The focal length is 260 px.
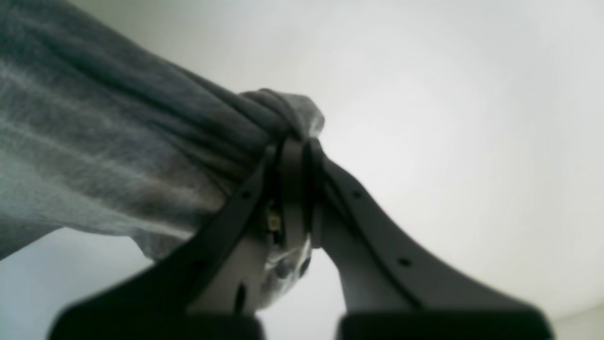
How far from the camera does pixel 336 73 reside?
423 millimetres

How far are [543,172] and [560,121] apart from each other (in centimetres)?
11.3

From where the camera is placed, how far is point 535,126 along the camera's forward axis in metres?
0.445

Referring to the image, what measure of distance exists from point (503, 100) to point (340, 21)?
0.976 feet

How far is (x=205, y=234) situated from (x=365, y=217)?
0.044 metres

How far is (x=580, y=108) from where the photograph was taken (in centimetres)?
42.0

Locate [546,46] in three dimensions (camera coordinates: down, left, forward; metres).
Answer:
(-0.180, -0.355, 0.370)

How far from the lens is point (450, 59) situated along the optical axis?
0.392m

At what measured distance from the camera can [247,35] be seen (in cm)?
39.9

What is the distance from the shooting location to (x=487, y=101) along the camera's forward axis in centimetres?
42.6

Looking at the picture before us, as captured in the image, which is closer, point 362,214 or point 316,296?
point 362,214

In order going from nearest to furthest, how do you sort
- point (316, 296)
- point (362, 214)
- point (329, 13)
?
point (362, 214)
point (329, 13)
point (316, 296)

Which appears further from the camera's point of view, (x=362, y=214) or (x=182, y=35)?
(x=182, y=35)

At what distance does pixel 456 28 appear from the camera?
1.205 feet

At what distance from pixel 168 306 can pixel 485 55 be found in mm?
492

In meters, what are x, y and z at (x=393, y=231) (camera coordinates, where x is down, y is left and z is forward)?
(0.016, -0.024, 0.069)

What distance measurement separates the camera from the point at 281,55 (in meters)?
0.413

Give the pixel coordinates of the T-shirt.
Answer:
(108, 142)
